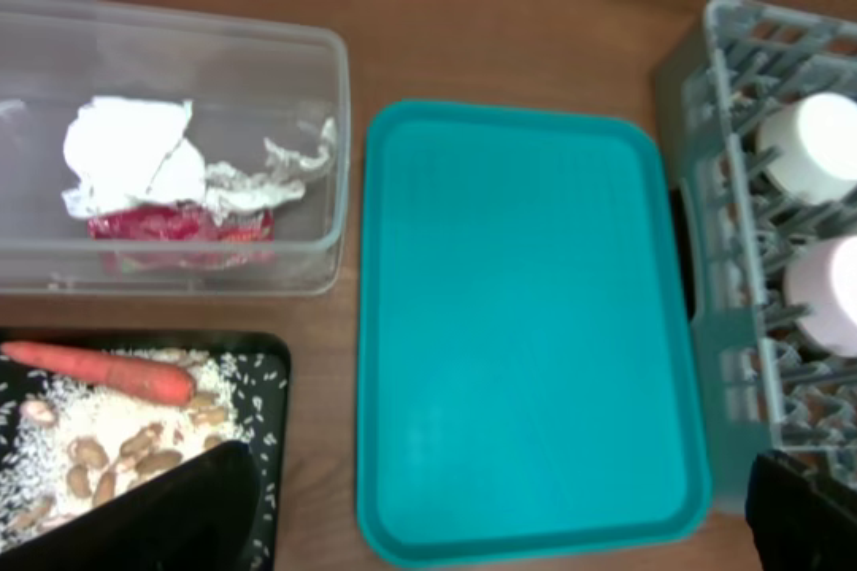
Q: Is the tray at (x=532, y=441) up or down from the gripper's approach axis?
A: down
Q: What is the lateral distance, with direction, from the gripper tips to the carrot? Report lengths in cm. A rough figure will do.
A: 25 centimetres to the left
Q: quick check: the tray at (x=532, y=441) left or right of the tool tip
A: right
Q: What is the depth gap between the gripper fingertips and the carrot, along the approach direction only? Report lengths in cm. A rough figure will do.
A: 23 centimetres
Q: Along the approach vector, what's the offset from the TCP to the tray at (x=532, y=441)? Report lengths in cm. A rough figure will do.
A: 27 centimetres
